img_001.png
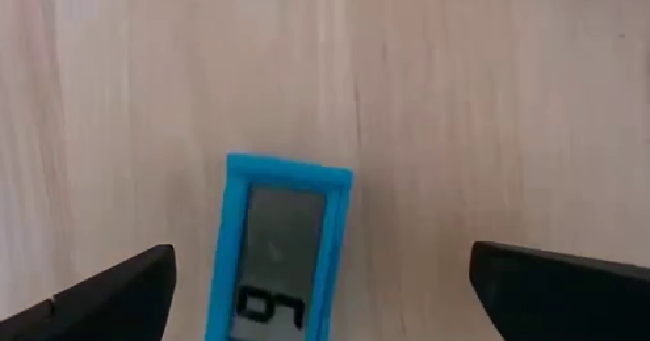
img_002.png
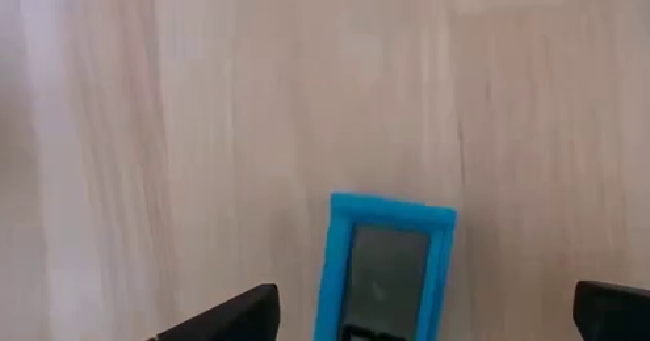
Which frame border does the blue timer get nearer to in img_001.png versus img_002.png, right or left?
left
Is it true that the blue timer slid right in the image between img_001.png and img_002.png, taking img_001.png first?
yes
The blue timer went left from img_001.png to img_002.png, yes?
no
